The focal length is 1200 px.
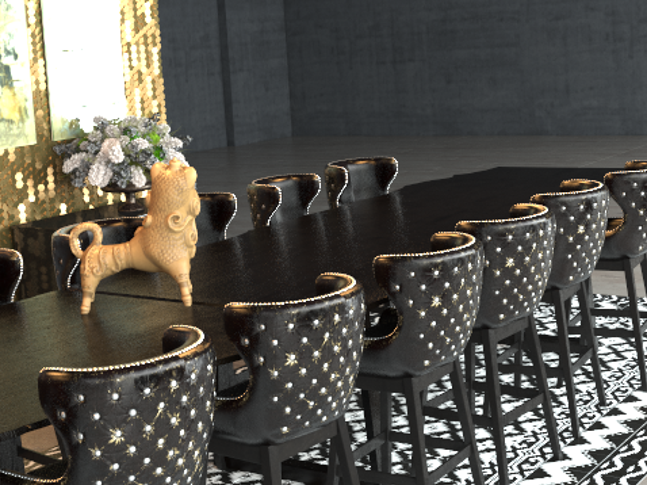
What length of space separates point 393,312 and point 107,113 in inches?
173

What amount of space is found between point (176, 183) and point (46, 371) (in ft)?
4.66

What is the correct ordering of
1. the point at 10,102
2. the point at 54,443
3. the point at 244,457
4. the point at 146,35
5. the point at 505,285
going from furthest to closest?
the point at 146,35 → the point at 10,102 → the point at 54,443 → the point at 505,285 → the point at 244,457

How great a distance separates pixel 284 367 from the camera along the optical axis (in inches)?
137

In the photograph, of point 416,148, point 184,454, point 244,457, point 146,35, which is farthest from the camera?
point 416,148

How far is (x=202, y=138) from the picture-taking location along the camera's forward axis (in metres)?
19.7

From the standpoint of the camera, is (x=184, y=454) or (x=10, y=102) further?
(x=10, y=102)

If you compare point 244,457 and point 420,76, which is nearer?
point 244,457

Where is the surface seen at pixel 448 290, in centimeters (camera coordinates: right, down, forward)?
(42, 16, 408)

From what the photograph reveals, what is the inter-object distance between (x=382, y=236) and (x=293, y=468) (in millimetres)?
1099

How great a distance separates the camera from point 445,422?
5712mm

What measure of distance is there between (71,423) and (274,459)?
858 mm

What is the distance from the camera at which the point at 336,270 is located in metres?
4.75

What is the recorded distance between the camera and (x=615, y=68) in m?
17.9

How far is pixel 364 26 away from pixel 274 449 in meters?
17.2

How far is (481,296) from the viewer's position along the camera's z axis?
4679mm

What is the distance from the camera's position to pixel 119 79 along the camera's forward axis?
28.0ft

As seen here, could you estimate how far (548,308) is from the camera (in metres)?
7.75

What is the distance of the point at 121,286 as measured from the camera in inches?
185

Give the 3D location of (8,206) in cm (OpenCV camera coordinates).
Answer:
(-204, -24, 781)

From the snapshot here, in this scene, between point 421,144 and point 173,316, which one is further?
point 421,144

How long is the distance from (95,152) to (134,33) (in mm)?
1222

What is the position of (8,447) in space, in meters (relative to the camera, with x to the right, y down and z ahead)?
(-1.10, 0.72, 4.29)
